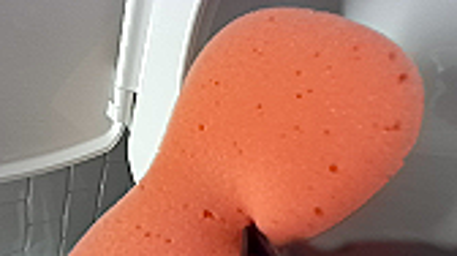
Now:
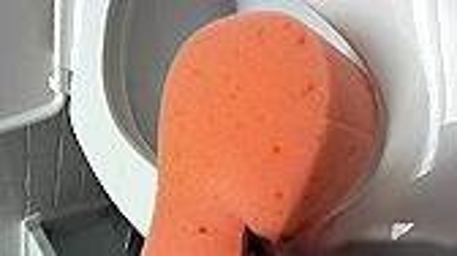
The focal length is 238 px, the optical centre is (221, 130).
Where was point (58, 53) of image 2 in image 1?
[122, 71]
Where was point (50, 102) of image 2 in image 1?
[105, 133]
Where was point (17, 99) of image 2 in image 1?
[69, 129]
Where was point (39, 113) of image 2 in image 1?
[92, 147]
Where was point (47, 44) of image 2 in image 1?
[112, 62]
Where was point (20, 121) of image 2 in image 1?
[69, 157]
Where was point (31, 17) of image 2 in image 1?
[97, 29]
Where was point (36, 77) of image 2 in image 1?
[94, 102]
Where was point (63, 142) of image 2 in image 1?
[107, 177]
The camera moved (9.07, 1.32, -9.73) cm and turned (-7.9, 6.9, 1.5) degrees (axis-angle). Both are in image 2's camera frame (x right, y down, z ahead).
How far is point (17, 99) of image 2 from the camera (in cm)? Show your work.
In image 1: (69, 129)
Lens distortion: small
Without the rotation = (69, 129) rotated by (7.9, -6.9, -1.5) degrees = (23, 99)
Parallax in x = 23 - 17 = 6 px, too small to triangulate
Depth ≈ 34.2 cm
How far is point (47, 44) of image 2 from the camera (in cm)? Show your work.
In image 1: (112, 62)
Lens distortion: small
Without the rotation = (112, 62) rotated by (7.9, -6.9, -1.5) degrees = (66, 22)
Parallax in y = 22 - 44 = -22 px
Pixels from centre = 22 - 130 = -108 px
Depth = (focal length * move down - pixels from centre * move ahead) / parallax = (238 * 1.32 - (-108) * (-9.73)) / (-22) = (314.16 - 1050.84) / (-22) = -736.68 / (-22) = 33.5 cm
